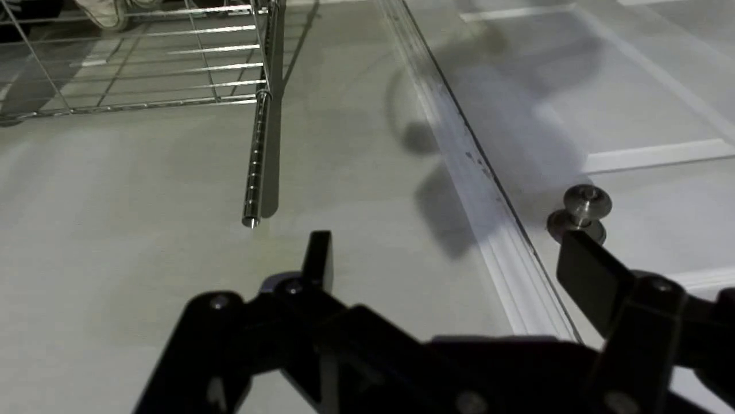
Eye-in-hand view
camera to the spot at pixel <602, 317> distance pls
A) 5.3 inches
B) 24.4 inches
C) 11.3 inches
D) 52.5 inches
A
Give me the depth of the spot at pixel <603, 299>.
A) 2.4 inches
B) 1.1 inches
C) 11.2 inches
D) 5.2 inches
D
